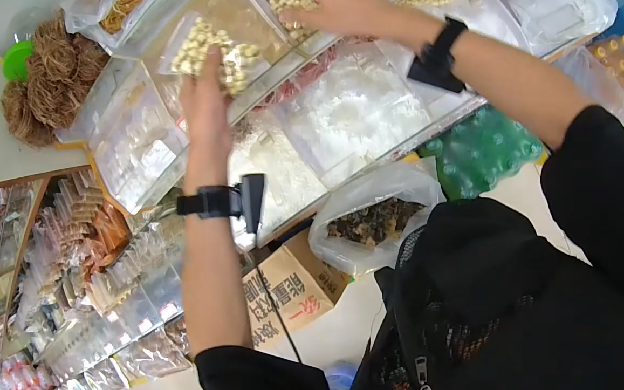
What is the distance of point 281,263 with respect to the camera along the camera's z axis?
761 millimetres

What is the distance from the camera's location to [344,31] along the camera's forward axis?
337mm

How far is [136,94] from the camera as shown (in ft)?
1.792

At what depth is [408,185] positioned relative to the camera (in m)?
0.691

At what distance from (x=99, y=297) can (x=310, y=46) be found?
994 millimetres

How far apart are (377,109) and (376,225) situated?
275 millimetres

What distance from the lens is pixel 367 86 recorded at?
2.430ft

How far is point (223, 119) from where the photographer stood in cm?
37.4

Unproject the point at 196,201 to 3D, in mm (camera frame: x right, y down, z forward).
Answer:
(-129, 5, 355)

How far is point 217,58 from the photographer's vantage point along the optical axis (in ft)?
1.252

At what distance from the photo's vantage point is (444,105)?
0.662 metres

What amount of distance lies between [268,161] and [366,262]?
0.344 m

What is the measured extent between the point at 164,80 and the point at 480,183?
0.776m

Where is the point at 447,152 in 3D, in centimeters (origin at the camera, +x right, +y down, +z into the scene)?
(34.8, -11.6, 81.0)

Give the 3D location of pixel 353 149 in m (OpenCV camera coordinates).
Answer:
(0.091, -0.103, 0.737)

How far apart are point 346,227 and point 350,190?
14.5 centimetres

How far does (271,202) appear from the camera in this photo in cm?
79.9

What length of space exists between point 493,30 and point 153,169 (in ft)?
2.610
